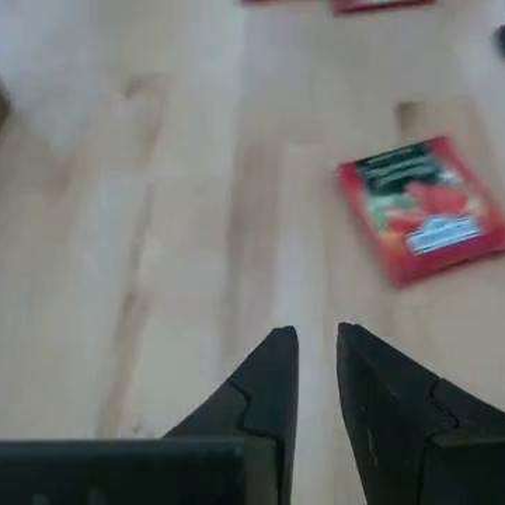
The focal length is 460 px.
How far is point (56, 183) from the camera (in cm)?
25.9
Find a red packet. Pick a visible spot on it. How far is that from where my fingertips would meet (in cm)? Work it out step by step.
Where the fingertips would meet: at (312, 336), depth ≈ 11.0 cm
Red packet: at (432, 218), depth ≈ 21.5 cm
Ahead = object depth − fingertip depth = 21.5 − 11.0 = 10.5 cm
Right of the fingertips ≈ 6.7 cm
Down from the fingertips ≈ -3.7 cm
Distance = √(ahead² + right² + down²) = √(10.5² + 6.7² + (-3.7)²) = 13.0 cm
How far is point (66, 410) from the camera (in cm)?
18.9
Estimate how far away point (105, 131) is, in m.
0.28
